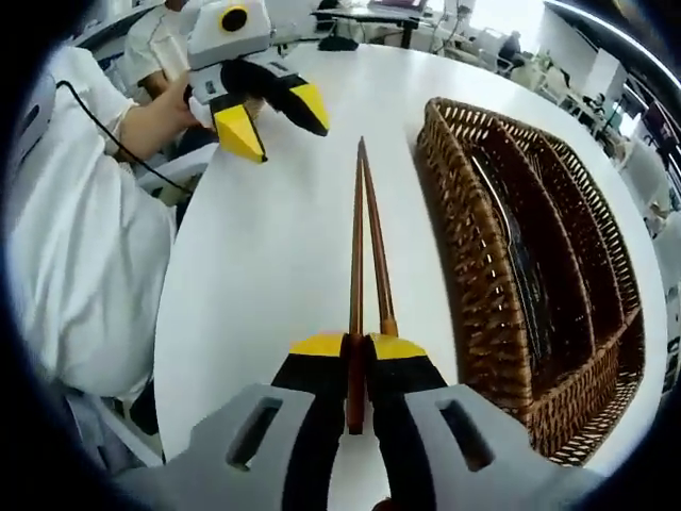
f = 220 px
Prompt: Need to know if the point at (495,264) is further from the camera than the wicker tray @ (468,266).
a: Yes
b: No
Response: b

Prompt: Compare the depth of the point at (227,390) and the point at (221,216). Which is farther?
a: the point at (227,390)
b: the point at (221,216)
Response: b

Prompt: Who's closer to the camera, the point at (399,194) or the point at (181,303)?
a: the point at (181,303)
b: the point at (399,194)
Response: a

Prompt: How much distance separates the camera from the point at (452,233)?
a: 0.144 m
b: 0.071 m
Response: a

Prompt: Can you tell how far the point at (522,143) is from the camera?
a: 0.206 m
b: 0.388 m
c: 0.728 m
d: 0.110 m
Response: a

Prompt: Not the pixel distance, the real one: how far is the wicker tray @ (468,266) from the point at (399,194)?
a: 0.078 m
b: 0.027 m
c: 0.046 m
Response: a

